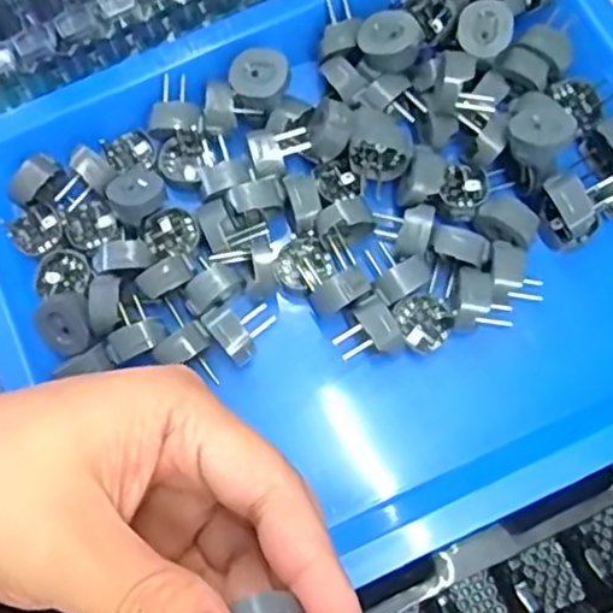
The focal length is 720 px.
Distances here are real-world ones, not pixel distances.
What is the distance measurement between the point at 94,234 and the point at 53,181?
0.035m

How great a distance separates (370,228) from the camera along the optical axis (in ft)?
1.142

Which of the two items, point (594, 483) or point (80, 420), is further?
point (594, 483)

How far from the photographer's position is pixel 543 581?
1.031 ft

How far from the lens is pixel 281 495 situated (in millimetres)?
193

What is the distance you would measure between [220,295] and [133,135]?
0.328ft

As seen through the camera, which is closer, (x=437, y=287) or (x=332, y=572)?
(x=332, y=572)

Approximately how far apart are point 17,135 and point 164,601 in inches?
9.88

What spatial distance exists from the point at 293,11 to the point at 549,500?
0.254 meters

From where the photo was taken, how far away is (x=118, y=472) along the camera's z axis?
195mm

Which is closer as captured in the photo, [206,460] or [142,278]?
[206,460]

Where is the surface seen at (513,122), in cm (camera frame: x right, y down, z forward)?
(9.4, -8.3, 33.0)

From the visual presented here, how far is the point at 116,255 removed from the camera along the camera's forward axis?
1.075 feet

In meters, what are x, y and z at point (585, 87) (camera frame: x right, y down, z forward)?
(0.136, -0.107, 0.356)

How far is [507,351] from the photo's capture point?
1.140 ft

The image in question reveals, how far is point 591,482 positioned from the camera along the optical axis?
0.969 ft

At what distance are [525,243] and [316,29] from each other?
0.488 ft

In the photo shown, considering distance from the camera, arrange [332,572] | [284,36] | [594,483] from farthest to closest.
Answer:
[284,36], [594,483], [332,572]

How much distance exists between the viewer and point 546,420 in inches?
12.91

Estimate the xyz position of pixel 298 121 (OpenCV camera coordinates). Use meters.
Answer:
(-0.004, -0.089, 0.345)

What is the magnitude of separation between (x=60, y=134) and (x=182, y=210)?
0.072 meters

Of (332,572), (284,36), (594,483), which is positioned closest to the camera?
(332,572)

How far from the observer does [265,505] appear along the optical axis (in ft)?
0.634
